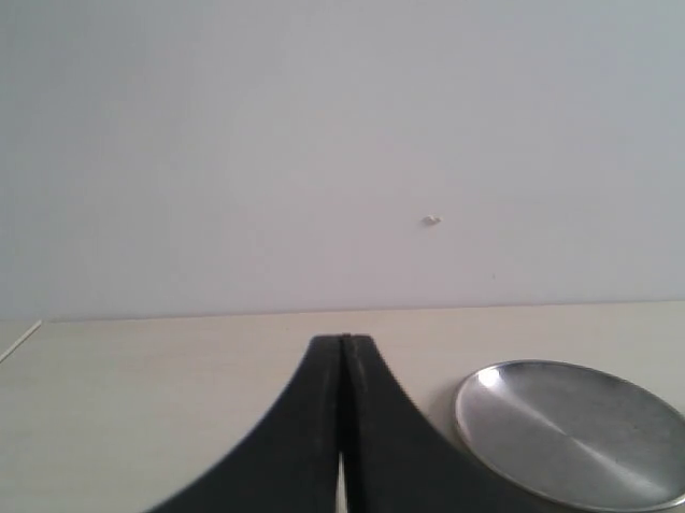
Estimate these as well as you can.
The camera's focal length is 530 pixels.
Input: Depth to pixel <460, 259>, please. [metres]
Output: 0.701 m.
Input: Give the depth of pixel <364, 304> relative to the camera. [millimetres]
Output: It's about 718 mm away.
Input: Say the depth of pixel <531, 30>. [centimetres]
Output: 59.8 cm or so.
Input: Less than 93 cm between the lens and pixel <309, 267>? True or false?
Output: True
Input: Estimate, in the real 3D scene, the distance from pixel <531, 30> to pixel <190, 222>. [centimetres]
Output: My estimate is 46.2 cm.
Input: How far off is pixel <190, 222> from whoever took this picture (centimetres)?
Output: The depth is 65.9 cm.
